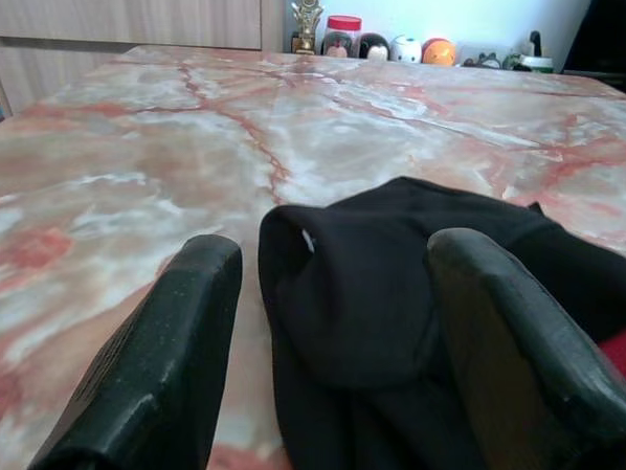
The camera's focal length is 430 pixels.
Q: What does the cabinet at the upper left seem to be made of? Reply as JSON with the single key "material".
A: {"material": "wood"}
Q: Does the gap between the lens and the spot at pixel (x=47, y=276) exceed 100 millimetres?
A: yes
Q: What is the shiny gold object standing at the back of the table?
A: A trophy or figurine
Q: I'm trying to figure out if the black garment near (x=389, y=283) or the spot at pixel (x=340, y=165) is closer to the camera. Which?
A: the black garment near (x=389, y=283)
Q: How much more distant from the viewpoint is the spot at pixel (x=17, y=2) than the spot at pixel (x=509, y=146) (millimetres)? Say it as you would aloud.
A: two hundred ninety-nine millimetres
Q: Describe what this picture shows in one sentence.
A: Two dark gripper fingers reach toward a crumpled black cloth on a marble-patterned surface, with a row of small ornaments in the background.
